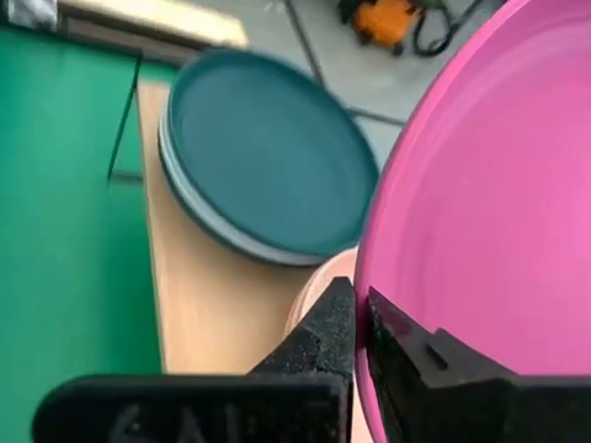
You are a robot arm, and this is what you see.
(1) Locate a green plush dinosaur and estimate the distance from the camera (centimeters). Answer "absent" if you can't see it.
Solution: absent
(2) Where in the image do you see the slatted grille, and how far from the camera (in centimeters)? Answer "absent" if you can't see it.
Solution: absent
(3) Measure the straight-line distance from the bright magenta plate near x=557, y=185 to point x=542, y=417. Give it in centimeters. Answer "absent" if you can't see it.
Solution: 12.4 centimeters
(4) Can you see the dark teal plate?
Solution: Yes
